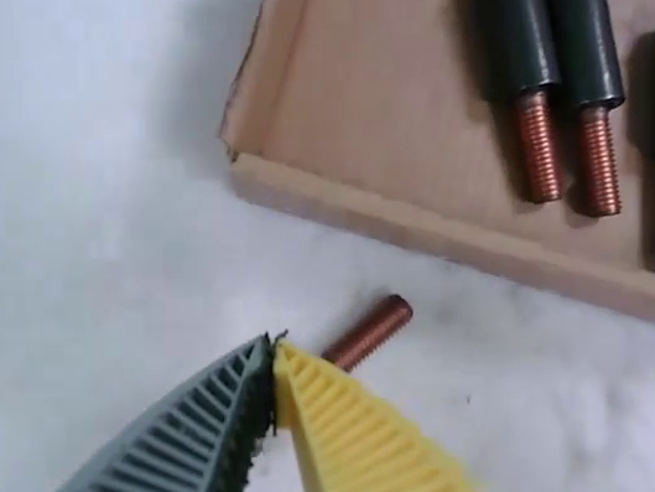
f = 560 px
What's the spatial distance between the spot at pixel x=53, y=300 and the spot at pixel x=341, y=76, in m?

0.120 m

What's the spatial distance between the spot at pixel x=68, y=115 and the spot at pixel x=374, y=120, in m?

0.101 m

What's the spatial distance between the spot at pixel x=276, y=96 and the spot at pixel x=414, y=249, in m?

0.071 m

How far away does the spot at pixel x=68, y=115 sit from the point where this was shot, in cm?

16.9 cm

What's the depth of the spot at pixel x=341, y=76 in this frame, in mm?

198 mm

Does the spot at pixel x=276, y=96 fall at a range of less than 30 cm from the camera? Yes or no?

Yes

